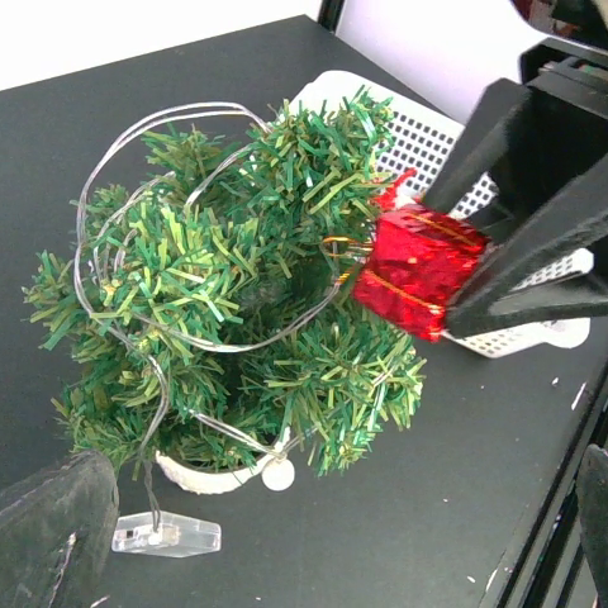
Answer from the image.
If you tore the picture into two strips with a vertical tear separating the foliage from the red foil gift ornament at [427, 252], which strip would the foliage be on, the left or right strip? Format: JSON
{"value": "left"}
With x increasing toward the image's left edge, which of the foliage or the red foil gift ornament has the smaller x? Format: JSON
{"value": "the red foil gift ornament"}
